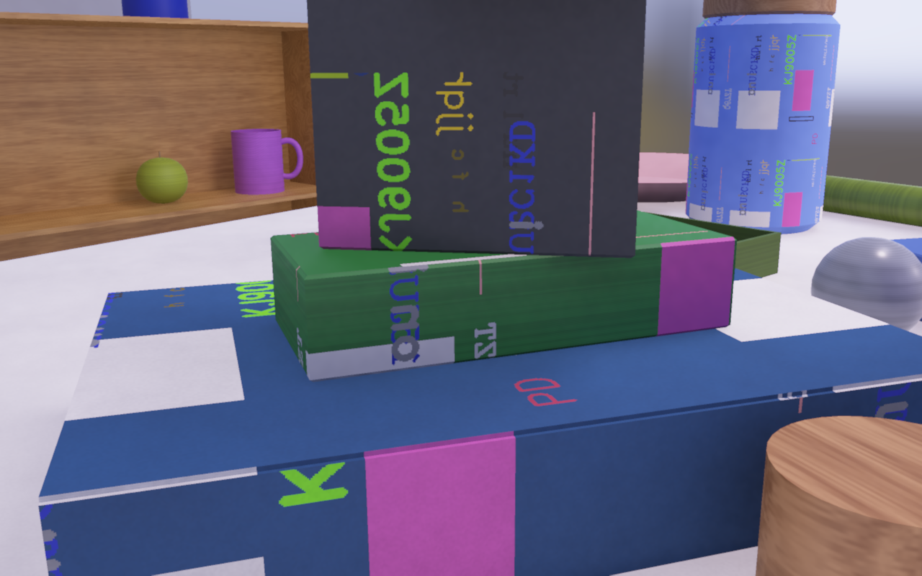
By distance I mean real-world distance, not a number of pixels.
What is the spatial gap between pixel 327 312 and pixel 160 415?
0.130 feet

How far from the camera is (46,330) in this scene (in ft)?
1.131

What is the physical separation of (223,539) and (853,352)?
0.149 meters

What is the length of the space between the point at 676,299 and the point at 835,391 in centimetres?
4.6

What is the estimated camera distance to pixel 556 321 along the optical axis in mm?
205

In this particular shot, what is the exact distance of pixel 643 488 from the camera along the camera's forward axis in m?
0.173

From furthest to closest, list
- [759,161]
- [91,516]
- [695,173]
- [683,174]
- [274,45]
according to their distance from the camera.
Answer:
[274,45] → [683,174] → [695,173] → [759,161] → [91,516]

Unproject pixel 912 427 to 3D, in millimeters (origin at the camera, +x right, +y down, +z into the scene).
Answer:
(89, 27, 168)

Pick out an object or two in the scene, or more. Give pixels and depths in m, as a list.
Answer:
- box (492, 299): 0.198 m
- jar (762, 112): 0.502 m

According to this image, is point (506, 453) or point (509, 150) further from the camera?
point (509, 150)

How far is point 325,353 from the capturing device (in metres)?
0.187

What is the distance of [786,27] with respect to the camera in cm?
48.8

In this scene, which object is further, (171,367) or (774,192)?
(774,192)

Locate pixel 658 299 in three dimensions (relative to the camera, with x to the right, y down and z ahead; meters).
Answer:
(0.049, 0.003, 0.214)

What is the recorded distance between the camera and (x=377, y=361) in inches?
7.54

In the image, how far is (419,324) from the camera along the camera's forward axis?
0.633 feet

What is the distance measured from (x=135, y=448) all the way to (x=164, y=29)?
57.25 inches

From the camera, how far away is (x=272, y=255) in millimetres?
225
